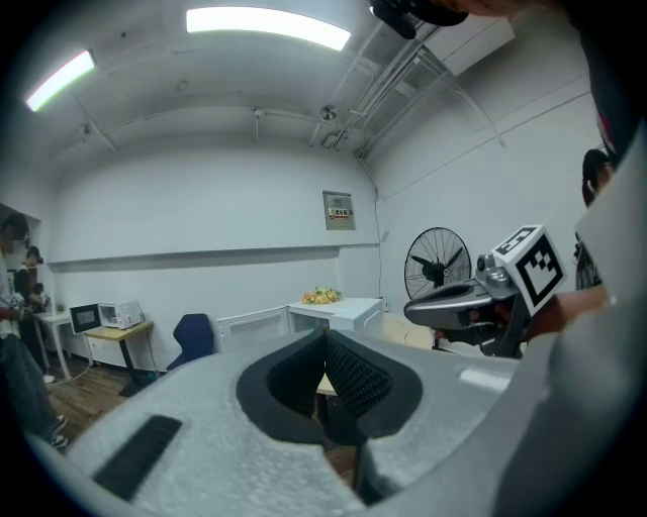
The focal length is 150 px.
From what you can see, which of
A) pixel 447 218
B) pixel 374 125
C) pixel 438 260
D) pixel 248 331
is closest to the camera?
pixel 248 331

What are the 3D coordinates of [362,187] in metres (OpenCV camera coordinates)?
(0.620, -1.081, 2.252)

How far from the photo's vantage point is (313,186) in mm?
1928

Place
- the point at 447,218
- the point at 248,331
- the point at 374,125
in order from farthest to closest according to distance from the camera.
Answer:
1. the point at 374,125
2. the point at 447,218
3. the point at 248,331

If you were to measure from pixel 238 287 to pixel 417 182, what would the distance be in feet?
8.095

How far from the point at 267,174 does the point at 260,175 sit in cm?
8.9

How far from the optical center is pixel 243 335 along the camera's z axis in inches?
24.81

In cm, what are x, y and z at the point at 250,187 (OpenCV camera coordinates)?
(-84.9, -80.1, 160.2)

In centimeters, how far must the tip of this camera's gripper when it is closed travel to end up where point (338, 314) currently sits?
49.6

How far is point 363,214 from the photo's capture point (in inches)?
85.92

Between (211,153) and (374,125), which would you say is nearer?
(211,153)

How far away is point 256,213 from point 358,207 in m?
1.407

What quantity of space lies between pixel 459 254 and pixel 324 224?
1521 millimetres

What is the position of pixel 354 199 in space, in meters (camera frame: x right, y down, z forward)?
(0.462, -0.834, 2.158)

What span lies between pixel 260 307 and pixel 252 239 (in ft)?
2.533

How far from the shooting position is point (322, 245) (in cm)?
187.0

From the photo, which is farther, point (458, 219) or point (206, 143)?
point (206, 143)

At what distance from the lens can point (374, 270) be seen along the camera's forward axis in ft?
7.088

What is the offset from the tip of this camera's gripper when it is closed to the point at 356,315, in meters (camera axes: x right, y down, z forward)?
(0.115, 0.168, 0.427)

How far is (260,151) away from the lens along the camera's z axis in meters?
1.687

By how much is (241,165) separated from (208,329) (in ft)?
6.217

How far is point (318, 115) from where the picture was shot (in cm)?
155.8

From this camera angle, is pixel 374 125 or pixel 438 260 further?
pixel 374 125

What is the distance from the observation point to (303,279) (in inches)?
73.72

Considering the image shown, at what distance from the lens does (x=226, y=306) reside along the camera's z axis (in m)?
1.490

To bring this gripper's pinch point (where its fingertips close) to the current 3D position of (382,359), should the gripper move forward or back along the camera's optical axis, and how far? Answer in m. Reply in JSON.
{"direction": "back", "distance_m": 0.052}

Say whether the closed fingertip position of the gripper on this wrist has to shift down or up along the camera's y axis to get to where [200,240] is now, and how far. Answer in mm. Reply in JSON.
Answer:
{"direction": "up", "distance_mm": 209}
